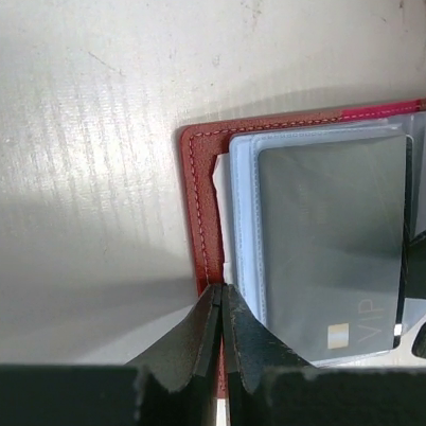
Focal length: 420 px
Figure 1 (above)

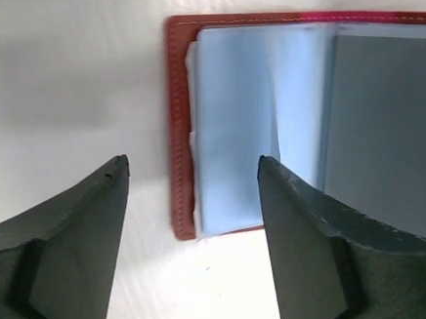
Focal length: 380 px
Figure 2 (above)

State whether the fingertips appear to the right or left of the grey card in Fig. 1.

left

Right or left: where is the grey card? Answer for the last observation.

right

